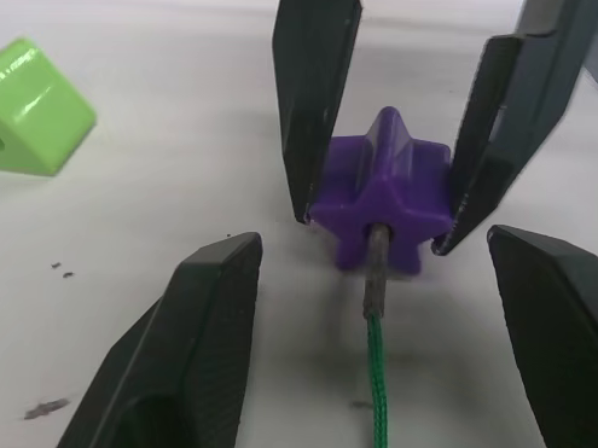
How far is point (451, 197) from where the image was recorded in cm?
10.3

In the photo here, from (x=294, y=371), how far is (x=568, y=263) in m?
0.058

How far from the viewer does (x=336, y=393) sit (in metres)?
0.098

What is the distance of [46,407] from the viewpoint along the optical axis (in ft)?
0.323

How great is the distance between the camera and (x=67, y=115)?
151mm

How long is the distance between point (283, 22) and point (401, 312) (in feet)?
0.227

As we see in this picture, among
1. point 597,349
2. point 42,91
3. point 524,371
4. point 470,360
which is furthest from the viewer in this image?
point 42,91

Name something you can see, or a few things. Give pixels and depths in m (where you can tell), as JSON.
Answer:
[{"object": "lime green block", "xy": [21, 112], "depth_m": 0.137}, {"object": "green lace", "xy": [377, 395]}]

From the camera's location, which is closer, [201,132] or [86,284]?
[86,284]

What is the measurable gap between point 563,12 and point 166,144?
119 millimetres

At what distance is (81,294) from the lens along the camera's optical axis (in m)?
0.116

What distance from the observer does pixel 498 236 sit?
9.8cm

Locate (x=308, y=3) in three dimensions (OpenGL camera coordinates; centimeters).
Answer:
(0.2, 4.3, -9.1)

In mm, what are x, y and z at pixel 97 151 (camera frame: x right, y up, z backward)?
(-64, 23, -154)

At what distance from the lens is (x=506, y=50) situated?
0.087 m

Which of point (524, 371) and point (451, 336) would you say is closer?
point (524, 371)

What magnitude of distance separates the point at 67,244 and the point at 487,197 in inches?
4.10

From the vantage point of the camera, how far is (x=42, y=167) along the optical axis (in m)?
0.142
